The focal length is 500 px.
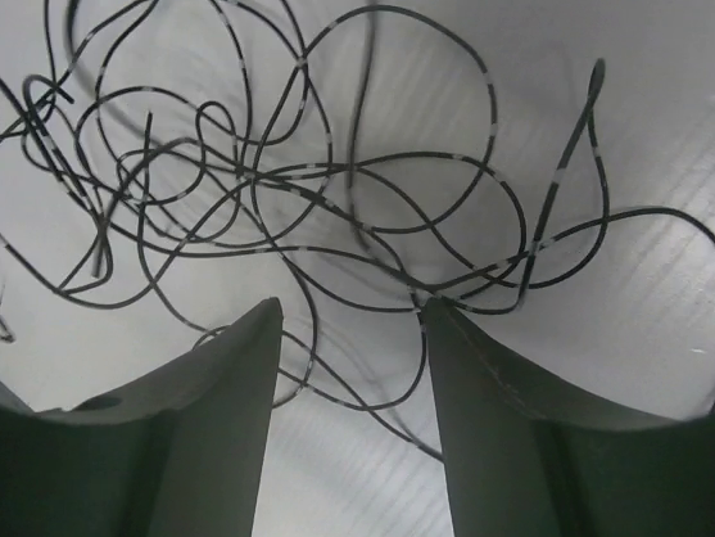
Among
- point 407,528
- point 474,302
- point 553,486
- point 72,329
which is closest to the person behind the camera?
point 553,486

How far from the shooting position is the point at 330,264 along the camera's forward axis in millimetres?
160

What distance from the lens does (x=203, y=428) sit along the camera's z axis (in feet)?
0.247

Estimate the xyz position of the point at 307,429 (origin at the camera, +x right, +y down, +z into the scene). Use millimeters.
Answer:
(-18, 58, 180)

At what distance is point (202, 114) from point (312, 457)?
0.415 feet

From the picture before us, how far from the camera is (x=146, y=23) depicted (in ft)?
0.535

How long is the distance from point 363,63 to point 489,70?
0.115 ft

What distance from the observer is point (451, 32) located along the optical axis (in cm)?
12.8

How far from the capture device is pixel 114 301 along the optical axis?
202 mm

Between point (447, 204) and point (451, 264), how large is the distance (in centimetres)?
1.7

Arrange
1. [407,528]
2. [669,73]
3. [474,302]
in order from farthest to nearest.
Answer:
1. [407,528]
2. [474,302]
3. [669,73]

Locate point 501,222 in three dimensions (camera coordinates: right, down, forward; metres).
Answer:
(0.039, -0.013, 0.136)

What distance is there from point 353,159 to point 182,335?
3.90 inches

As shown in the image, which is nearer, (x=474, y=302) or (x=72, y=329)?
(x=474, y=302)

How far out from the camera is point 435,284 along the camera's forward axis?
148 mm

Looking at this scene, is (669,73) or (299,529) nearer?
(669,73)

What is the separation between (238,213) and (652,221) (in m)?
0.123

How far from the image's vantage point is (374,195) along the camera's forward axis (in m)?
0.148

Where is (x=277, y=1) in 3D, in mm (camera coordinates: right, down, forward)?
(-24, -79, 144)

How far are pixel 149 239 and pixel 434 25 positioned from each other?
126 mm

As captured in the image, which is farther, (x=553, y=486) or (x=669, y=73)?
(x=669, y=73)

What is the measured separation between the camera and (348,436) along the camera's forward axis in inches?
6.85

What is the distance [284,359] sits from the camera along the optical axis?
0.578 ft
